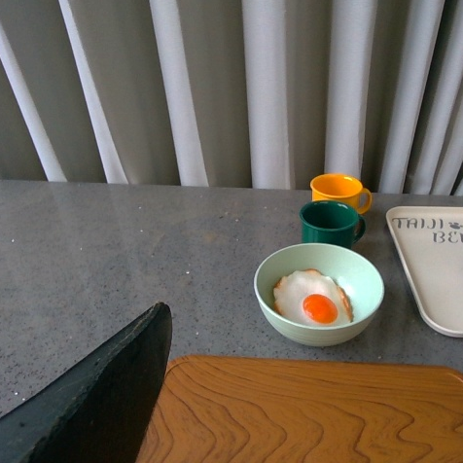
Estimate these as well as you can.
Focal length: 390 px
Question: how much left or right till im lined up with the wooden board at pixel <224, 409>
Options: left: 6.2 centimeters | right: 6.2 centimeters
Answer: left: 6.2 centimeters

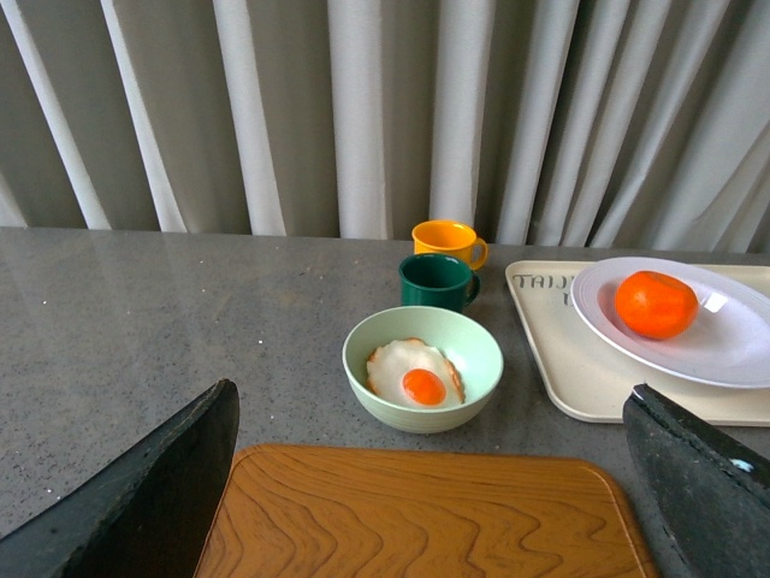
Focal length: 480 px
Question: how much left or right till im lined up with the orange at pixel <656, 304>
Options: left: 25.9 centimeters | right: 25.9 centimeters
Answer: right: 25.9 centimeters

